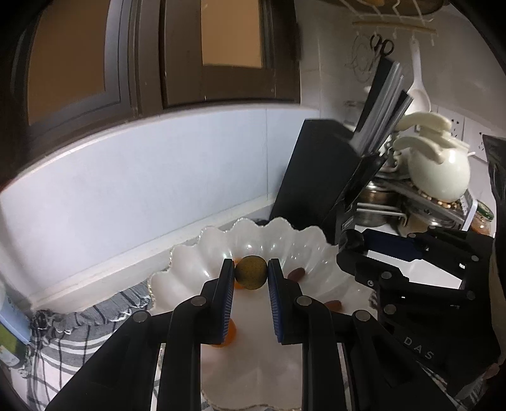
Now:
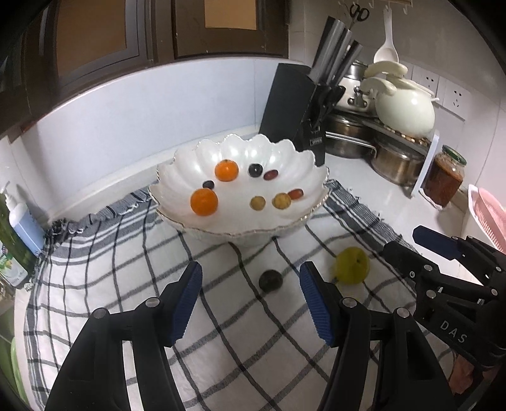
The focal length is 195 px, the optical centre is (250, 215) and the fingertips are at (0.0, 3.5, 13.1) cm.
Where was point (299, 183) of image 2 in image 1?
[334, 291]
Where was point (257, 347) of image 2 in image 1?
out of view
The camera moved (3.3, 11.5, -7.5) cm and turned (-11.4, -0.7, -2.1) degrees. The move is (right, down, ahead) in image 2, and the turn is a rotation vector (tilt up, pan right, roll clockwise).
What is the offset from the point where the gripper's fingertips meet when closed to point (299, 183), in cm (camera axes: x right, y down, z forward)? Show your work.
Match in image 1: (334, 291)
Lens distortion: too large to triangulate
Estimated depth ≈ 33.6 cm
Right of the camera ≈ 8.6 cm
Down from the camera ≈ -5.5 cm
From the fingertips = (right, down, depth) − fingertips = (8.6, -5.5, 33.6) − (0.0, 3.5, 13.1) = (8.6, -9.0, 20.5) cm
Would closing now pinch that exact spot? no
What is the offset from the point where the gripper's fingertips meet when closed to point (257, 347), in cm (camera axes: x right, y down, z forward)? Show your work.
Match in image 1: out of view, so can't triangulate
Estimated depth ≈ 16.9 cm
Right of the camera ≈ 0.7 cm
Down from the camera ≈ 13.9 cm
From the fingertips = (right, down, depth) − fingertips = (0.7, 13.9, 16.9) − (0.0, 3.5, 13.1) = (0.7, 10.4, 3.8) cm
Would closing now pinch that exact spot? no
